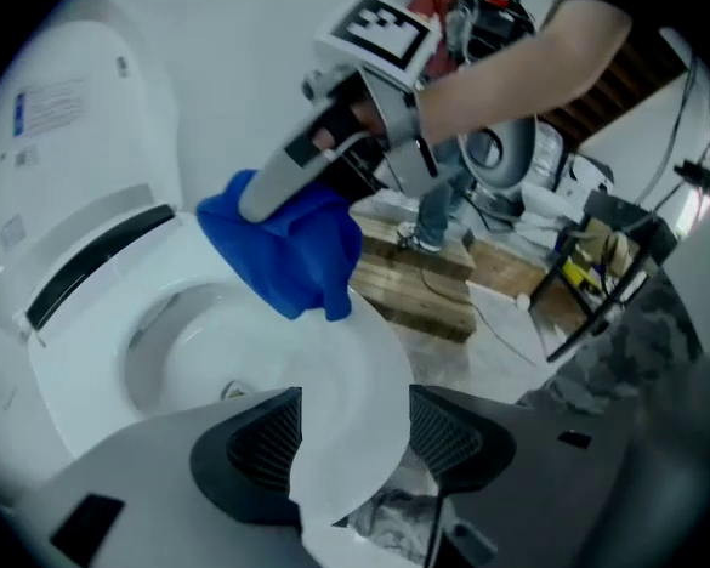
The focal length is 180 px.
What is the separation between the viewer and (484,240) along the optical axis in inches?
34.88

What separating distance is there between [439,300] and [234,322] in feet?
2.44

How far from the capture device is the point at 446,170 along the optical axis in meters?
0.14

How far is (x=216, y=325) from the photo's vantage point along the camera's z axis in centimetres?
34.0

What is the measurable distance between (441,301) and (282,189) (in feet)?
2.53

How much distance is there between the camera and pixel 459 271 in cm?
85.4

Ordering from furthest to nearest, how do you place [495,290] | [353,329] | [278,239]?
1. [495,290]
2. [353,329]
3. [278,239]

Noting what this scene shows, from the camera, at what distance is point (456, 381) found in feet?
1.83

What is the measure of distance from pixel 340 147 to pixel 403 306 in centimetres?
65.9

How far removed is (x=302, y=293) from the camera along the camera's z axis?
0.553 ft

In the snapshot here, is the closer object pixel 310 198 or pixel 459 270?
pixel 310 198

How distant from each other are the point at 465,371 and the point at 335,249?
711 mm

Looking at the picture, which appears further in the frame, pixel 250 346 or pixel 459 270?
pixel 459 270

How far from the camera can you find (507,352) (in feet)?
2.18

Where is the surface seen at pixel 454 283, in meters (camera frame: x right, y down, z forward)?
(0.496, -0.007, 0.851)

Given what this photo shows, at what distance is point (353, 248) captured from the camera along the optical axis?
0.18 m

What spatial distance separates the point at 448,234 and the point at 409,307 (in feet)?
2.25

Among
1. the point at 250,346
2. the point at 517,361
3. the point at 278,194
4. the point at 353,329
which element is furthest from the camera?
the point at 517,361

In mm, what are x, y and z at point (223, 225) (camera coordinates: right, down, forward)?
(-101, -47, 124)

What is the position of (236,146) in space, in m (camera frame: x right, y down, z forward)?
(-0.416, -0.488, 0.505)

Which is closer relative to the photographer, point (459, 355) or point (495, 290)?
point (459, 355)

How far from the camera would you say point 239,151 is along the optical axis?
0.53 metres

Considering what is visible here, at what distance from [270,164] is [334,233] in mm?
74
